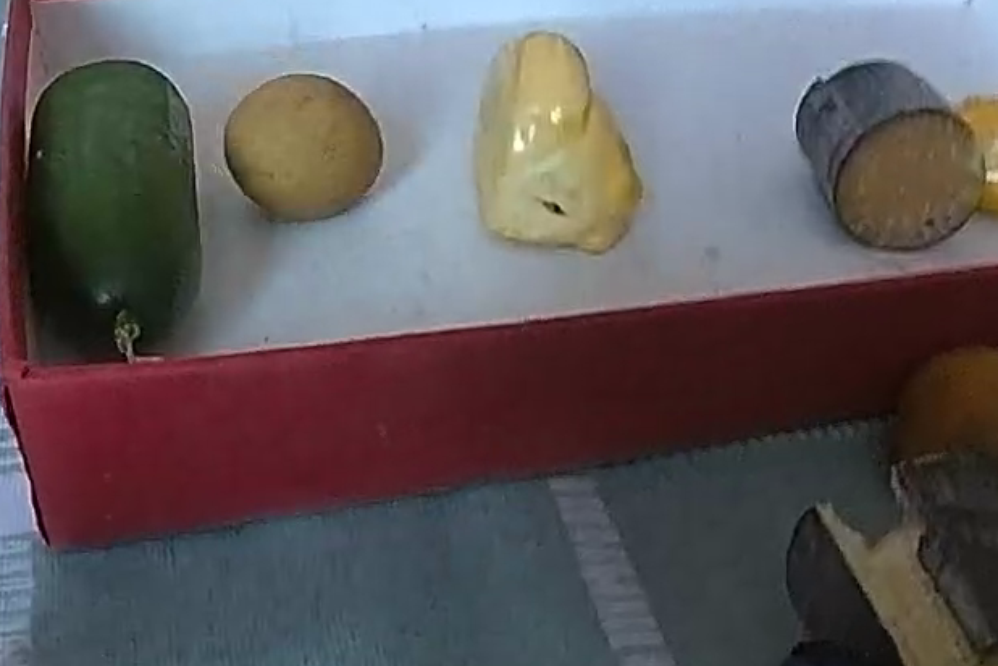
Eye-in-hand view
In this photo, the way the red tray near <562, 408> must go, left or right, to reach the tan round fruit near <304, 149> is left.
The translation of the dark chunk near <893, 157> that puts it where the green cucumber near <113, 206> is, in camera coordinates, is 15.3 cm to the left, 1.7 cm down and 3.6 cm back.
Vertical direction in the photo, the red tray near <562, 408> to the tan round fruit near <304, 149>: up.
